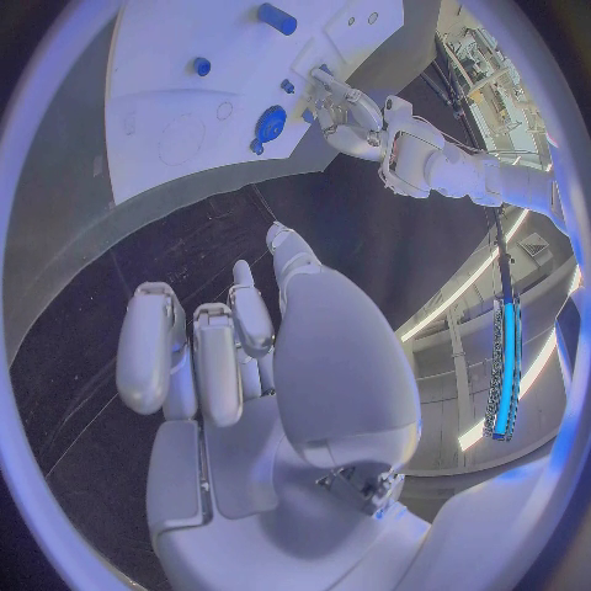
The point at (x=244, y=154) sits 26 cm from the camera.
The photo places the point at (x=214, y=142) at a depth of 19 cm.
Ranking the point at (x=230, y=260) and the point at (x=382, y=234) by depth, the farther comes out as the point at (x=382, y=234).
The distance from the camera to the point at (x=286, y=195) is 95 cm.
Depth-wise, the point at (x=430, y=379) exceeds the point at (x=368, y=230) by 114 cm.
Going straight from the point at (x=214, y=142) to the point at (x=230, y=260) covers 60 cm.
